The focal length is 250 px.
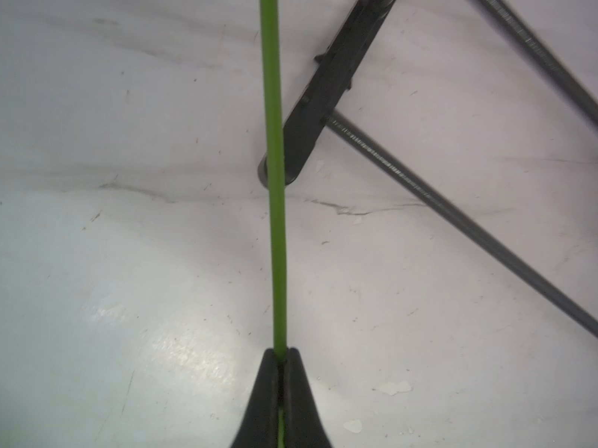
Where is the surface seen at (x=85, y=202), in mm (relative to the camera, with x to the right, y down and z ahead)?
(-144, -13, 161)

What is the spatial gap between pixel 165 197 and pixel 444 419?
0.31 metres

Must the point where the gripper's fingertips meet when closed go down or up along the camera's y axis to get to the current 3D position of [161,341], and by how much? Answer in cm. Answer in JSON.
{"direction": "down", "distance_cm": 3.0}

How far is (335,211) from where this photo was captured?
0.702 ft

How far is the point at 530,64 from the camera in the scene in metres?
0.28

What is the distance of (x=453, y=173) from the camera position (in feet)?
0.82

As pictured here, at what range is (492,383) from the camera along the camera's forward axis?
265mm

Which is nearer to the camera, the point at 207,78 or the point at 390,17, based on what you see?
the point at 207,78

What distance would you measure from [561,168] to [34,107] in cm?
48.0

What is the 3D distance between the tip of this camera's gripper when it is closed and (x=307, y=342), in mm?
120

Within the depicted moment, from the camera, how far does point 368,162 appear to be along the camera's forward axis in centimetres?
22.3

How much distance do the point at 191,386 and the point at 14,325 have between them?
119mm

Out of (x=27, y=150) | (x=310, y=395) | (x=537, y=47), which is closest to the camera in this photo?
(x=310, y=395)

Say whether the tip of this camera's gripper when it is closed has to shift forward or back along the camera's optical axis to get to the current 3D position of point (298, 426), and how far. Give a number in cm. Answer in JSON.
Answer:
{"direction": "back", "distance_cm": 3.5}

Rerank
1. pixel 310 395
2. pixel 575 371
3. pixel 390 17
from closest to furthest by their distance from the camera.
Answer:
pixel 310 395, pixel 390 17, pixel 575 371

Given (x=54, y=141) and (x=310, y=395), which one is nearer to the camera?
(x=310, y=395)

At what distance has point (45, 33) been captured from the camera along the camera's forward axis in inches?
6.03

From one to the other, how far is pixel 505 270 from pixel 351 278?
0.17 meters

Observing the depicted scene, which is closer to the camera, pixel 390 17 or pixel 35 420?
pixel 35 420

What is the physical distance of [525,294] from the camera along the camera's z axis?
278 mm

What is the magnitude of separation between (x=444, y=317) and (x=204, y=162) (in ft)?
0.82

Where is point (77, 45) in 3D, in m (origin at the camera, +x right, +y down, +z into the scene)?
(-0.150, -0.113, 0.159)

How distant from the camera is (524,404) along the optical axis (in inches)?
10.92

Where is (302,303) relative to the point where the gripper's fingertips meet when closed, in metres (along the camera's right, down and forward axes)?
(0.008, 0.011, 0.110)

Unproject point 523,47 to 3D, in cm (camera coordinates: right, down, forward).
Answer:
(22.7, -16.9, 26.9)

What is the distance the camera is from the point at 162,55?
174mm

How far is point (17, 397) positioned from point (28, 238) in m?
0.10
